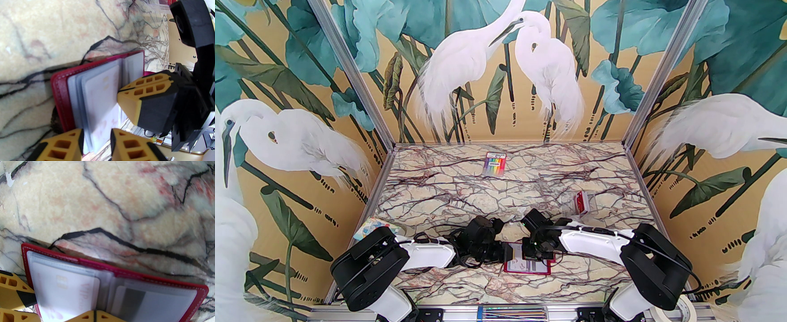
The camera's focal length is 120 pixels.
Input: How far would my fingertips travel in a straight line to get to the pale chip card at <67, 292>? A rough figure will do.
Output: Approx. 1in.
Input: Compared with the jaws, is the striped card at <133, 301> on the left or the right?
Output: Right.
